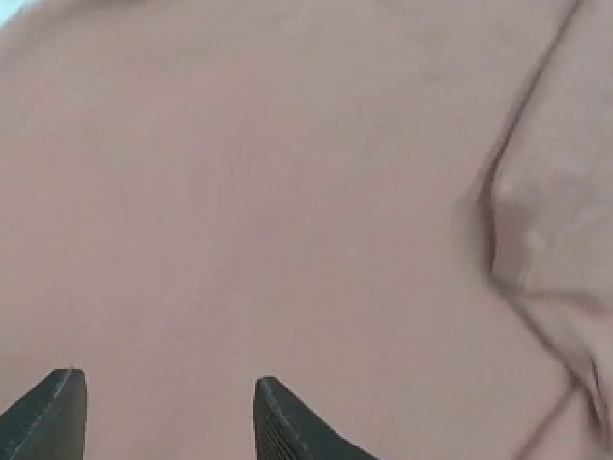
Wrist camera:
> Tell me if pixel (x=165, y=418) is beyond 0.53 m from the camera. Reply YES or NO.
NO
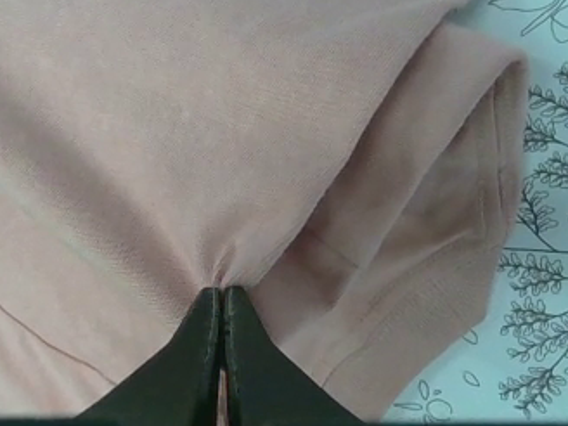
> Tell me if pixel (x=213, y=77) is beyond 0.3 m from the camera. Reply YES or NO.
NO
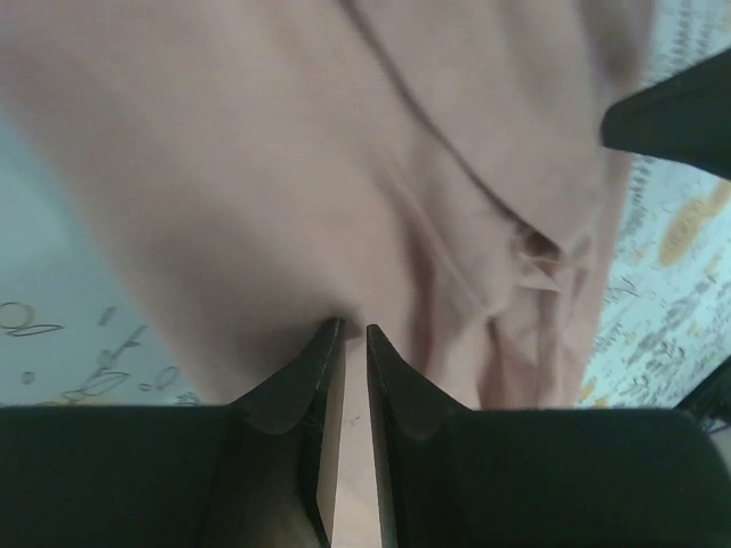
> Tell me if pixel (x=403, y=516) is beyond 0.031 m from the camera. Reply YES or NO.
YES
